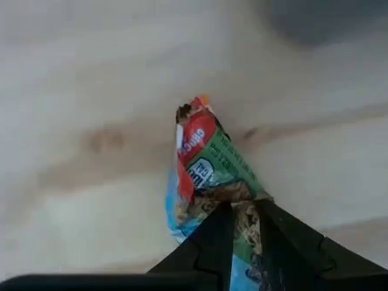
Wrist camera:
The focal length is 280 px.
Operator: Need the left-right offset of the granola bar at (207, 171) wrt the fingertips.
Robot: left by 1.4cm
